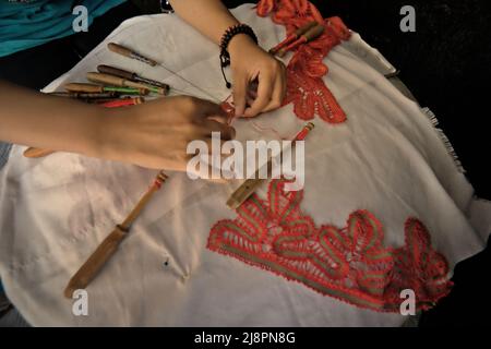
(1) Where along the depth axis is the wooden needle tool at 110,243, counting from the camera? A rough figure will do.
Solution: Its depth is about 537 mm.
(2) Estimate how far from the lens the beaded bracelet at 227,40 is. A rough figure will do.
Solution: It's 660 mm away.
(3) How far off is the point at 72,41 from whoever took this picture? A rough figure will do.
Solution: Maybe 852 mm.
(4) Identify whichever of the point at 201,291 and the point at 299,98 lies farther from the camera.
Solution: I'd go with the point at 299,98.
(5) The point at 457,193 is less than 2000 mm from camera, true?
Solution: yes
